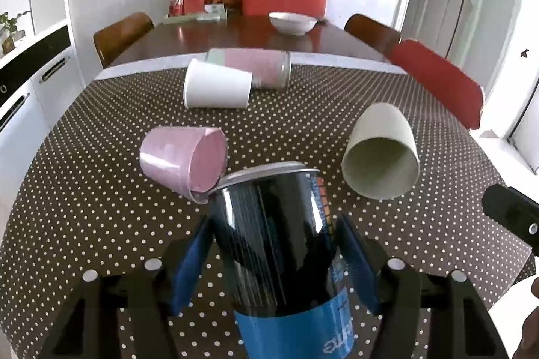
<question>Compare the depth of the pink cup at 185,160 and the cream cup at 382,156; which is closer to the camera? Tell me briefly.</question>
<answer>The pink cup is closer.</answer>
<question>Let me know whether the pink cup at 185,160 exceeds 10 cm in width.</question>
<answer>no</answer>
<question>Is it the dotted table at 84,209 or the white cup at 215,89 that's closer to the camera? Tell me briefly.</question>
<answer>Closer: the dotted table</answer>
